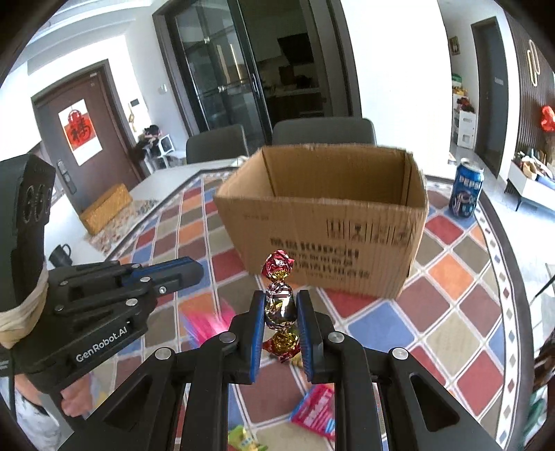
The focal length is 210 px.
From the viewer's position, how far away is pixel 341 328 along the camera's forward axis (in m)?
0.240

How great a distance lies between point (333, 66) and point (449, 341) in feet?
5.185

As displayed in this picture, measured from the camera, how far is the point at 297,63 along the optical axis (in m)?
2.486

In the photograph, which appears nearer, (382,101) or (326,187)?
(326,187)

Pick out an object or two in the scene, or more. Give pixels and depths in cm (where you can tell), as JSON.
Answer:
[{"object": "open cardboard box", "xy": [323, 222], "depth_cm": 19.9}, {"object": "blurred pink packet", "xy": [208, 321]}, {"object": "foil candy", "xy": [279, 305], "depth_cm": 10.4}]

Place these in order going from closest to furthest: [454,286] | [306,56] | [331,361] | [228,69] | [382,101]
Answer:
[331,361]
[454,286]
[382,101]
[228,69]
[306,56]

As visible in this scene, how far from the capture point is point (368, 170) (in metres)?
0.281

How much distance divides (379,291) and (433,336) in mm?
98

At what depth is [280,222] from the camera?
0.726 feet

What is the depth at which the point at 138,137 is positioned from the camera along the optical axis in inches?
67.90

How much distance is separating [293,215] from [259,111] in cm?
156.5

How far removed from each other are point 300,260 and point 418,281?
17.7 cm

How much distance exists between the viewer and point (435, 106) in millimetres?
821

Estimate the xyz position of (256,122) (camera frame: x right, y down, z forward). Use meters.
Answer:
(-0.193, -0.949, 1.560)

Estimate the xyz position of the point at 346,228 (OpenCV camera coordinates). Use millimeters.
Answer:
(61, -10, 192)

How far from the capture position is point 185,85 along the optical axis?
143.8 centimetres

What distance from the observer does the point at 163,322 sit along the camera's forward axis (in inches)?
11.62

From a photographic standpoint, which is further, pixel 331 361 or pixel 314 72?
pixel 314 72
